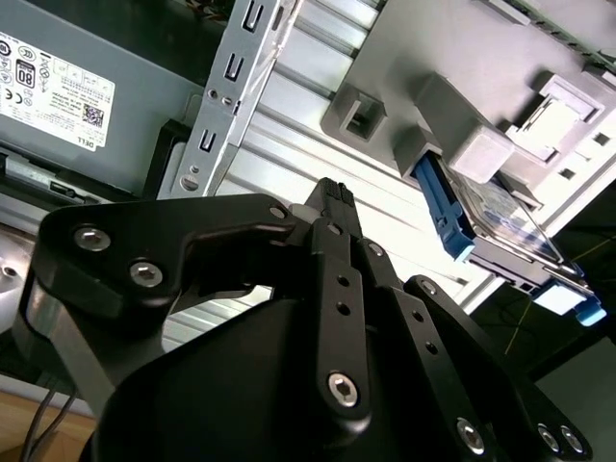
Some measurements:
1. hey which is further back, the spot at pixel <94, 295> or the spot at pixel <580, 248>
the spot at pixel <580, 248>
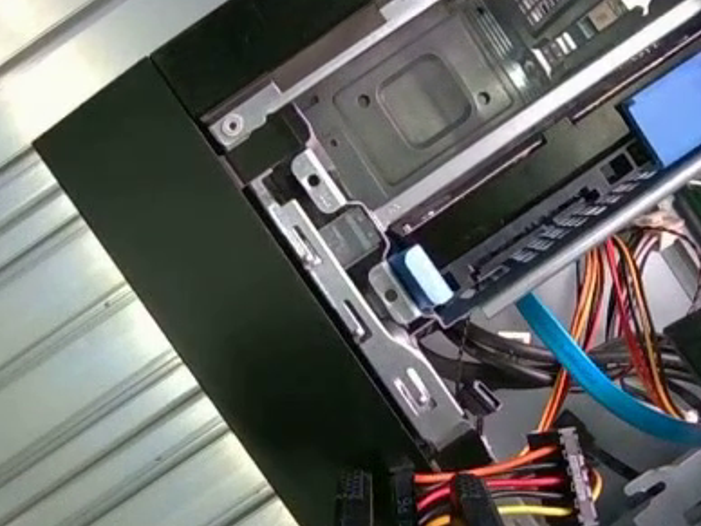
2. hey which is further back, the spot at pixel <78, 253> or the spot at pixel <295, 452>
the spot at pixel <78, 253>
